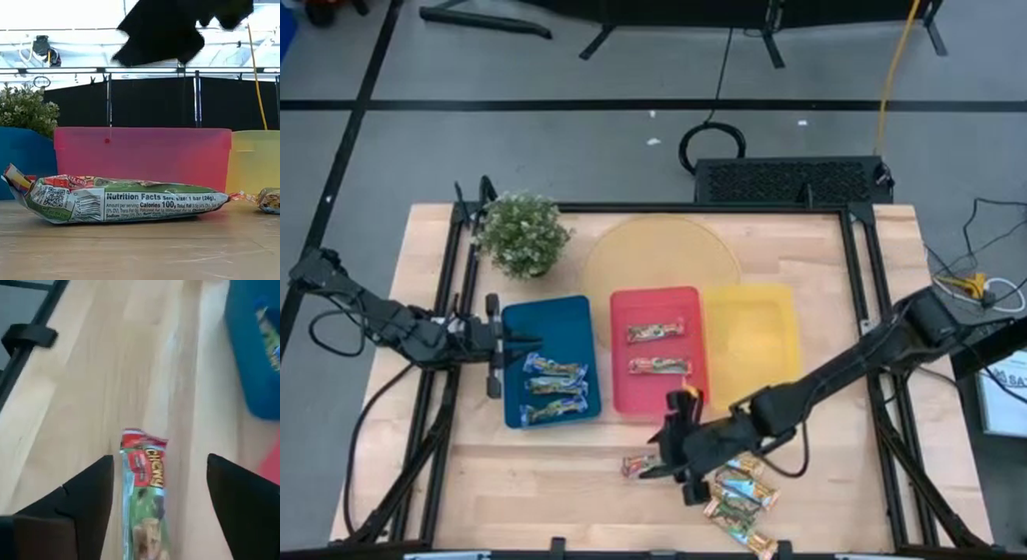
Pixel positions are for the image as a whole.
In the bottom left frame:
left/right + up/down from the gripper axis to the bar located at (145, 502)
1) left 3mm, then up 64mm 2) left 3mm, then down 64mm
2
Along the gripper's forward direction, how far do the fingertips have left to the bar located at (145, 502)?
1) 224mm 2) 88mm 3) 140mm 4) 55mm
4
